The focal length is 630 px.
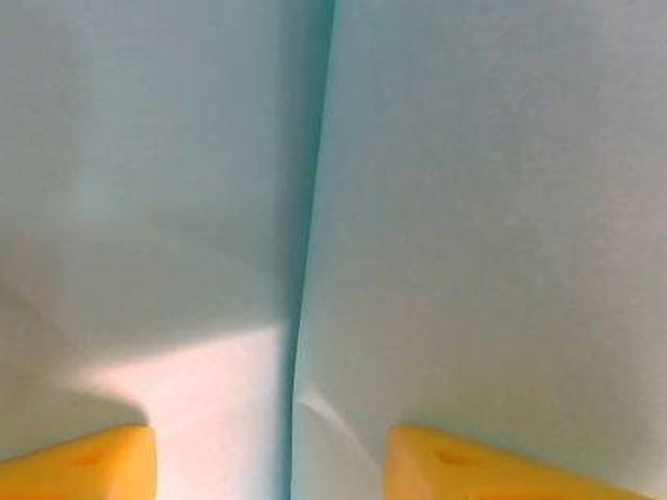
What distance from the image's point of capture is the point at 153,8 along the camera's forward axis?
0.06 meters

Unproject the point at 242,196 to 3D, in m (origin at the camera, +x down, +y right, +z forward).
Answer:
(-0.007, -0.013, 0.084)

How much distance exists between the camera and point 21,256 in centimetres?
6.3

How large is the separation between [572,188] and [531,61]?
0.048 ft

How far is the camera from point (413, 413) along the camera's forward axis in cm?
9.5

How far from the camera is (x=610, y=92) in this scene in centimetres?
6.6

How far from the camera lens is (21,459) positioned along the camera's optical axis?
74 mm

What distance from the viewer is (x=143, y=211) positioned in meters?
0.07

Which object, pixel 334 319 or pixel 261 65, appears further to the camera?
pixel 334 319

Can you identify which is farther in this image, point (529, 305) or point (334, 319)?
point (334, 319)

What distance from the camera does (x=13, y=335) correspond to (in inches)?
2.60

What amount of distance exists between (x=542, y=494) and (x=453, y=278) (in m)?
0.03

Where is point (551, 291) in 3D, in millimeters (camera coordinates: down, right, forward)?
(5, 25, 76)

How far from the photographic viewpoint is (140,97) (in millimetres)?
67

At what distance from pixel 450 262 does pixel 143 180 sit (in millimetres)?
40

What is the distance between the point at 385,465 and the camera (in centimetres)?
9.3

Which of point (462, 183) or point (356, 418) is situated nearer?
point (462, 183)

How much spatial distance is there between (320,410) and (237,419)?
0.01 metres

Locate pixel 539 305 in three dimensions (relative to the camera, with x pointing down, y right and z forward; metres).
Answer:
(0.007, 0.024, 0.077)
